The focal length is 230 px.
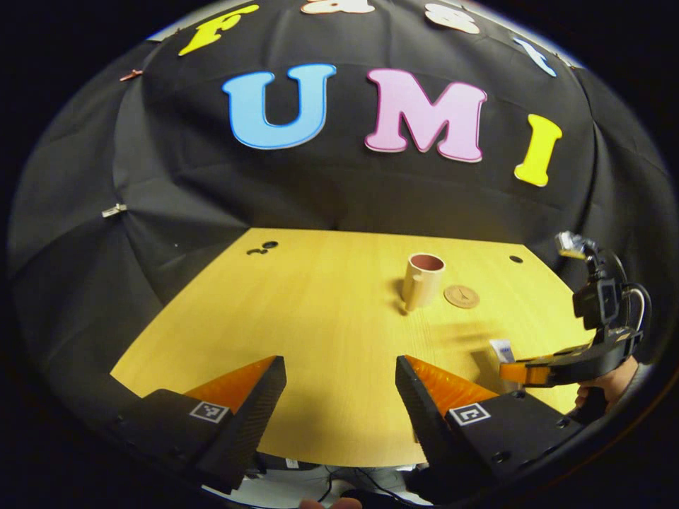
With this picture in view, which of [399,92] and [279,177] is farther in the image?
[279,177]

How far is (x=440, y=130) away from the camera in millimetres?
513

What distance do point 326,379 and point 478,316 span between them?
347mm

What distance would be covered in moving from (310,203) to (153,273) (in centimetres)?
61.4

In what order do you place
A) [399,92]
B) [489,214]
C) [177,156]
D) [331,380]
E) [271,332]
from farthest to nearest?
[489,214] > [177,156] > [399,92] > [271,332] > [331,380]

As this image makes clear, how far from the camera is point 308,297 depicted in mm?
480

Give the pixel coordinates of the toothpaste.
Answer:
(501, 350)

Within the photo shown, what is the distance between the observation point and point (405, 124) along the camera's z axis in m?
0.52

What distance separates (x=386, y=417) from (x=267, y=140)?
0.75 m

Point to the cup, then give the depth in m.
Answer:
(422, 278), 0.387 m

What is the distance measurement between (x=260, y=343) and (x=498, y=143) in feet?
2.89

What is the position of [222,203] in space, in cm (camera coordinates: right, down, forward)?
(-39.5, -19.5, 67.4)

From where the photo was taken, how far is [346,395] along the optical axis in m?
0.27

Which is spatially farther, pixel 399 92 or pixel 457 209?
pixel 457 209

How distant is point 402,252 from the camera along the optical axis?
0.68 meters

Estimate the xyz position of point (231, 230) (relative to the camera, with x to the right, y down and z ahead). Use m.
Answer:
(-0.389, -0.098, 0.748)

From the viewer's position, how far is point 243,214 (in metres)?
0.71

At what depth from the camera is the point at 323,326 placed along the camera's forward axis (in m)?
0.40

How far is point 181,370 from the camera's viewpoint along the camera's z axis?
266mm
